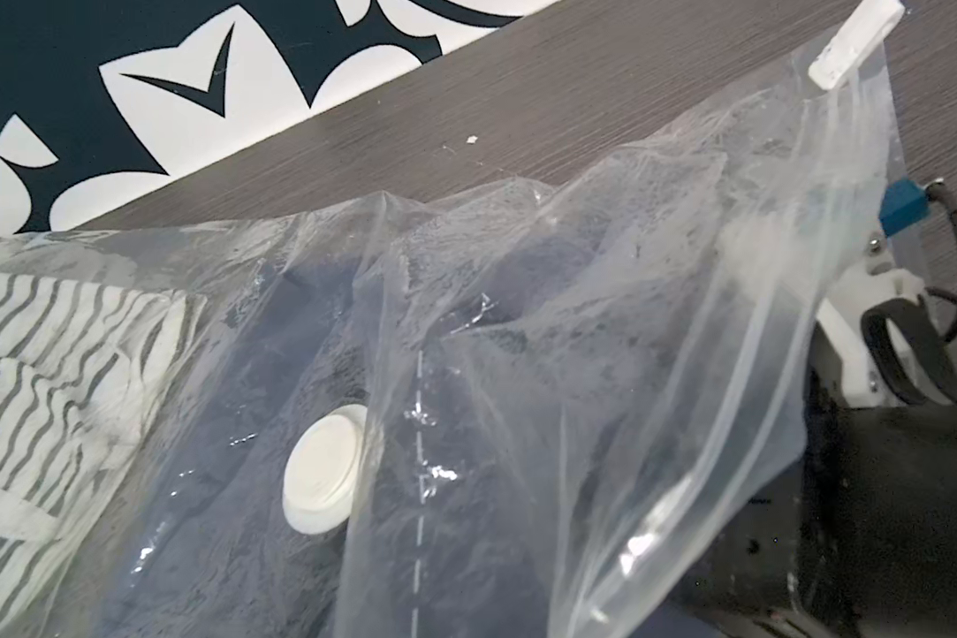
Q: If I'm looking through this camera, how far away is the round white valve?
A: about 245 millimetres
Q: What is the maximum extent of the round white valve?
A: about 48 millimetres
